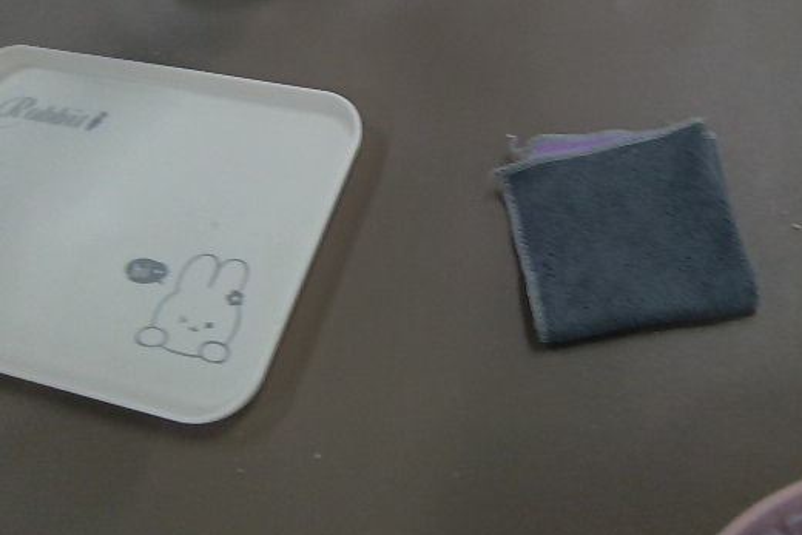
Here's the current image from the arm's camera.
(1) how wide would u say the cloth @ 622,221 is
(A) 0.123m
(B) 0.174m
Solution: A
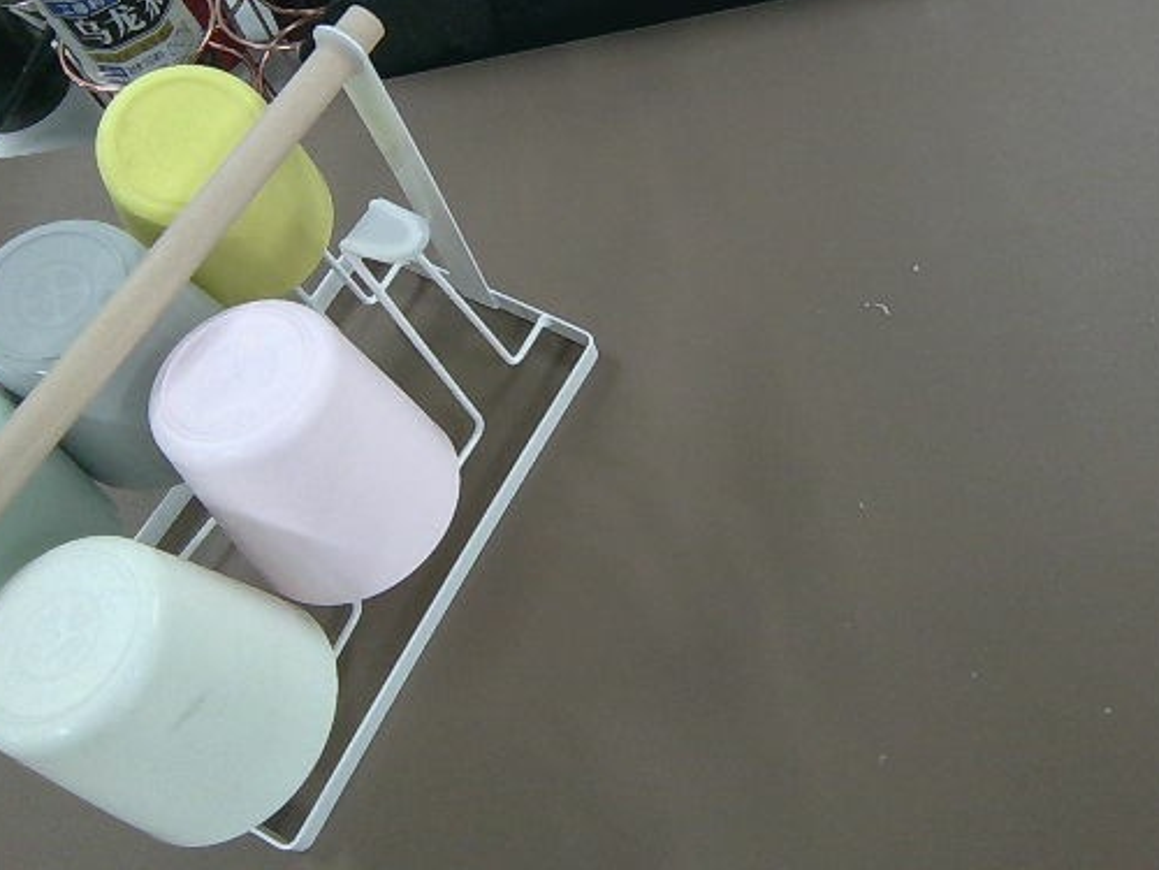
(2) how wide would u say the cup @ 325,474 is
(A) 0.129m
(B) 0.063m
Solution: B
